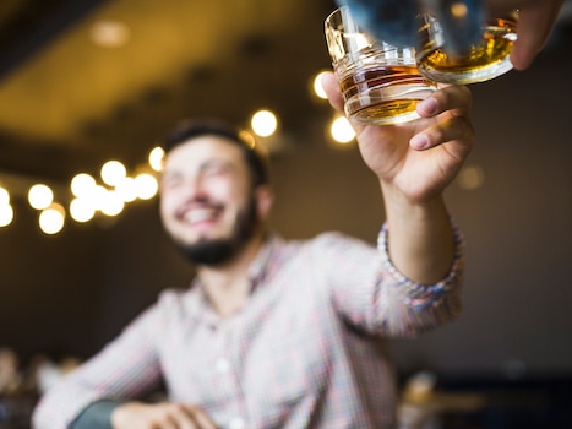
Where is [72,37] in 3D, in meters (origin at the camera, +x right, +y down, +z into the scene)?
(-1.55, -1.29, 4.71)

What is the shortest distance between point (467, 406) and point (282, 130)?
390 centimetres

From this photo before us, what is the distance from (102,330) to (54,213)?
186 inches

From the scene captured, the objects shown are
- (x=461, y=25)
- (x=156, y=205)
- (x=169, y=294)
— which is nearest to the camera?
(x=461, y=25)

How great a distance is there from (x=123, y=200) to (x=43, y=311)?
507 cm

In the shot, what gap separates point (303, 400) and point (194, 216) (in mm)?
434

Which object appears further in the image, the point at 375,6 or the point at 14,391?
the point at 14,391

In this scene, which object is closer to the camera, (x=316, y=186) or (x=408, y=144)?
(x=408, y=144)

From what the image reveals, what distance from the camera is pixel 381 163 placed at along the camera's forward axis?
0.80m

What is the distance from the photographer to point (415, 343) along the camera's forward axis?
5784mm

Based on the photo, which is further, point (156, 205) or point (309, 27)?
point (156, 205)

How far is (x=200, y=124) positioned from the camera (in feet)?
4.93

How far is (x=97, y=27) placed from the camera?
4580 mm

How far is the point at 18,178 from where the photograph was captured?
27.3ft

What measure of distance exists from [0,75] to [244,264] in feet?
16.0

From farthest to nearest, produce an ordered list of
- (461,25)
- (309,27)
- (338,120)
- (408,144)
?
(309,27) → (338,120) → (408,144) → (461,25)

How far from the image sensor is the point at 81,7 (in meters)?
4.48

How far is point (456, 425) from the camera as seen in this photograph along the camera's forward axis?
3.79 m

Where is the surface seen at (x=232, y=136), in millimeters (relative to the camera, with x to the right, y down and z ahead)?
(-123, -177, 1490)

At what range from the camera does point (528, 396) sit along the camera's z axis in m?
4.42

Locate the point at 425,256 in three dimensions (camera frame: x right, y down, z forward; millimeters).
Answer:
(187, 57, 897)

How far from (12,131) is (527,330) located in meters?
5.37

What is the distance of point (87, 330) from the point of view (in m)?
9.04
